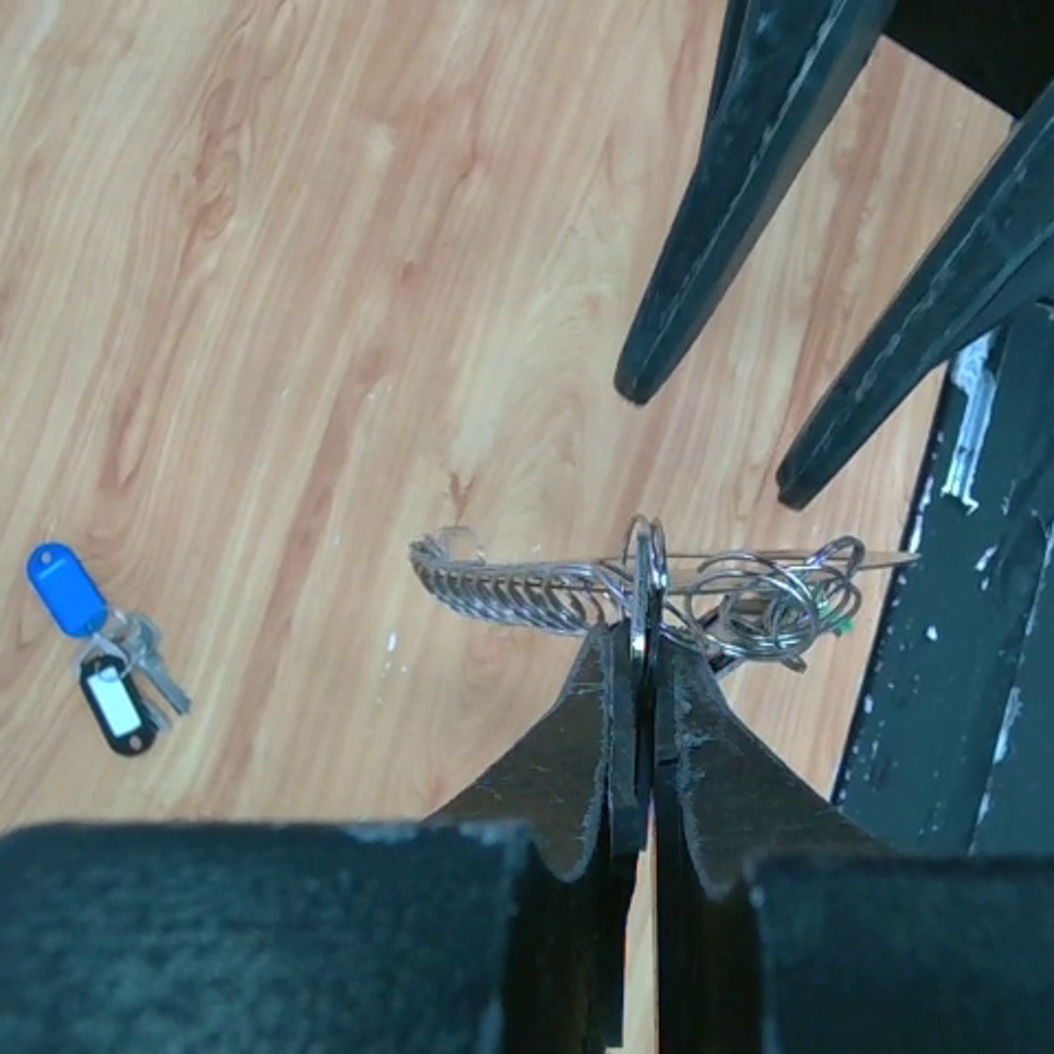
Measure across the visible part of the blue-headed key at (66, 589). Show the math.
True size ≈ 5.0 cm
Edges: (40, 544), (94, 635)
Size in the image = √((94 − 40)² + (635 − 544)²) = 106 px
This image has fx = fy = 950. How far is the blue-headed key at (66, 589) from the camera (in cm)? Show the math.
Distance from the camera = focal length × true size ÷ size in the image = 950 × 5.0 ÷ 106 = 44.8 cm
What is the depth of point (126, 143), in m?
0.460
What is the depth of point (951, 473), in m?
0.445
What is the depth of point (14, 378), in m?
0.446
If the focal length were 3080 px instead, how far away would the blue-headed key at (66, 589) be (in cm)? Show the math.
Distance from the camera = focal length × true size ÷ size in the image = 3080 × 5.0 ÷ 106 = 145.3 cm
